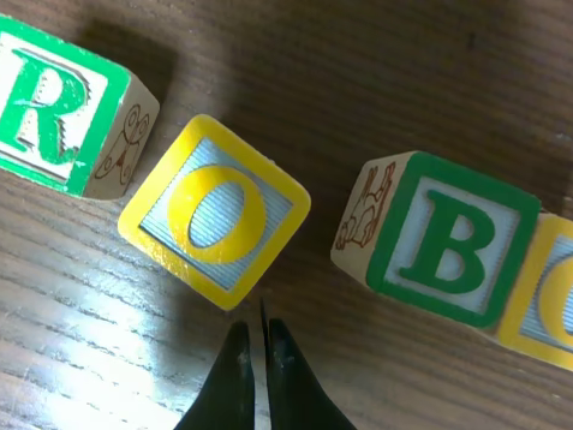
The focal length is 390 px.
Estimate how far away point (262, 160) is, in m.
0.077
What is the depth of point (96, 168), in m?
0.078
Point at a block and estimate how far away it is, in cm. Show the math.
Location: (52, 113)
Opposite edges: (24, 177), (79, 48)
Apparent size = √((79 − 24)² + (177 − 48)²) = 140 px
Actual size ≈ 2.7 cm
Depth = focal length × actual size ÷ apparent size = 390 × 2.7 ÷ 140 = 7.5 cm
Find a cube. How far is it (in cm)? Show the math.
Location: (434, 236)
Opposite edges: (349, 202), (519, 267)
Apparent size = √((519 − 349)² + (267 − 202)²) = 182 px
Actual size ≈ 4.0 cm
Depth = focal length × actual size ÷ apparent size = 390 × 4.0 ÷ 182 = 8.6 cm
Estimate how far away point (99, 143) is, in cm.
7.6
